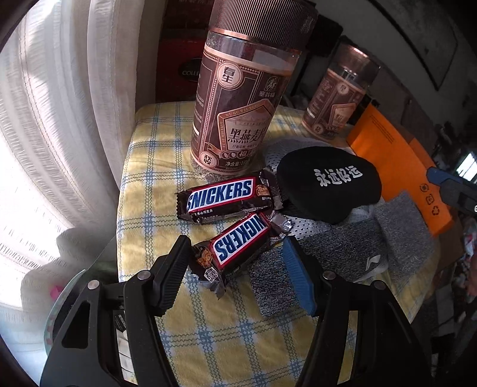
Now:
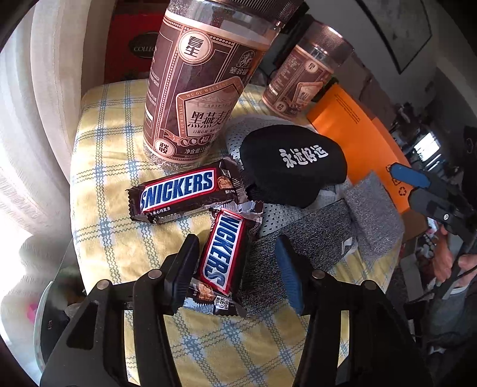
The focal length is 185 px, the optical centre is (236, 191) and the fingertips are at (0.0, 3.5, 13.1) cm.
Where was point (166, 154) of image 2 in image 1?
[210, 165]
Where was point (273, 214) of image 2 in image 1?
[302, 225]
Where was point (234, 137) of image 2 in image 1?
[272, 156]
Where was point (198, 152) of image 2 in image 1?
[238, 165]
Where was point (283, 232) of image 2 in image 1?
[309, 240]
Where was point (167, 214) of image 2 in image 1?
[209, 215]
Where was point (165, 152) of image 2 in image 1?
[209, 164]
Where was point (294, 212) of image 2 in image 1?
[323, 226]
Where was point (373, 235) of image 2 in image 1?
[401, 254]
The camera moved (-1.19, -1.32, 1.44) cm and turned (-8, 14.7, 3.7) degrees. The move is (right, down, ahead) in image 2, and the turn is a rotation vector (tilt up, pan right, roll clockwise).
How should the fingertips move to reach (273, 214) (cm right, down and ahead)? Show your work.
In image 1: (302, 225)
Lens distortion: too large to triangulate
Depth ≈ 14.0 cm
Right of the camera = (x - centre x) · depth / focal length = (273 - 236) · 14.0 / 185 = 2.8 cm
Down from the camera = (y - centre y) · depth / focal length = (214 - 191) · 14.0 / 185 = 1.7 cm
Offset = (right, down, depth) - fingertips = (2.8, 1.7, 14.0) - (0.0, 3.5, 13.1) = (2.8, -1.8, 0.9) cm
If I closed now, would that point be between the fingertips? maybe
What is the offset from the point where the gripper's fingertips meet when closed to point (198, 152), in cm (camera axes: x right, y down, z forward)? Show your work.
In image 1: (238, 165)
Lens distortion: too large to triangulate
Depth ≈ 13.2 cm
Right of the camera = (x - centre x) · depth / focal length = (198 - 236) · 13.2 / 185 = -2.7 cm
Down from the camera = (y - centre y) · depth / focal length = (152 - 191) · 13.2 / 185 = -2.8 cm
Offset = (right, down, depth) - fingertips = (-2.7, -2.8, 13.2) - (0.0, 3.5, 13.1) = (-2.7, -6.3, 0.1) cm
If I closed now, would that point be between the fingertips? no
